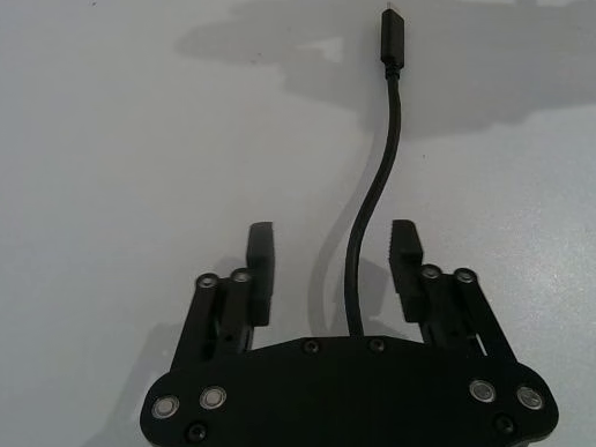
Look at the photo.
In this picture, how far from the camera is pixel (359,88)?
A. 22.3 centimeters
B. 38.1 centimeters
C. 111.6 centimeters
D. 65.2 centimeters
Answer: A
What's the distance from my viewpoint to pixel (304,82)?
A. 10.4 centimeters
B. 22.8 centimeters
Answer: B
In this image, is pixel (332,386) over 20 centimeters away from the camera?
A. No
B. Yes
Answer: A
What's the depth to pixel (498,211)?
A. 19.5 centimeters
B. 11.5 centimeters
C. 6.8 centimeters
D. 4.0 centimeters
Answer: A
